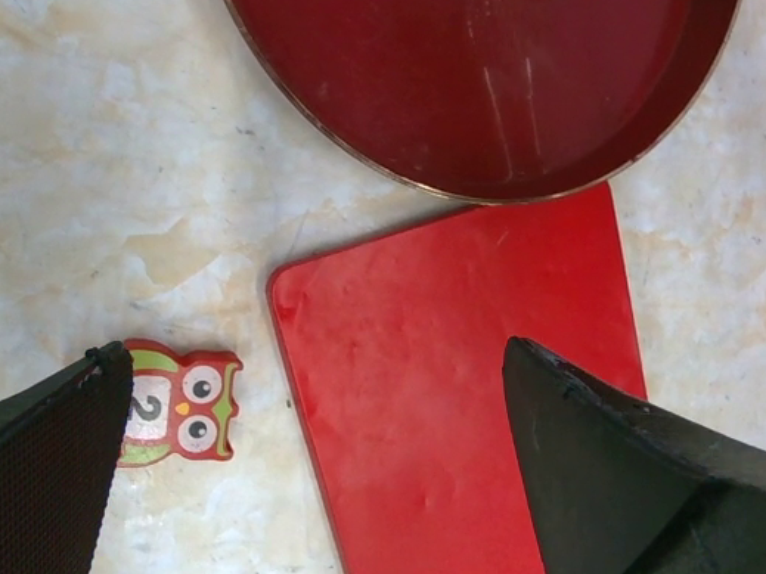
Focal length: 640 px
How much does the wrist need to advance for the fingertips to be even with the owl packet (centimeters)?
roughly 5.7 cm
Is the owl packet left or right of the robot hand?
left
